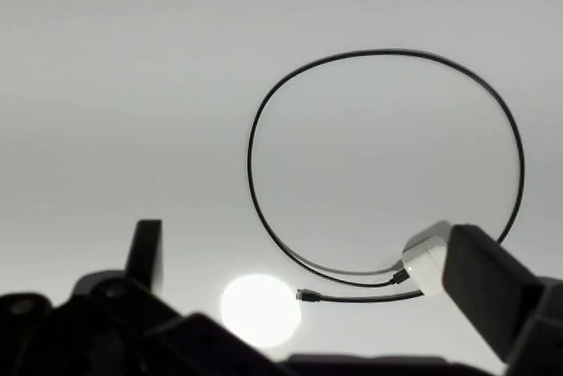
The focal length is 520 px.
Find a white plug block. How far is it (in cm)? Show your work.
Pixel: (426, 256)
Edges: (419, 243), (442, 287)
Span in the image = √((442 - 419)² + (287 - 243)²) = 50 px
True span ≈ 5.0 cm
Distance from the camera = focal length × true span / span in the image = 520 × 5.0 / 50 = 52.0 cm
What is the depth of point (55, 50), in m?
0.578
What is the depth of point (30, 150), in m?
0.619
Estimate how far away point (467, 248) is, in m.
0.148
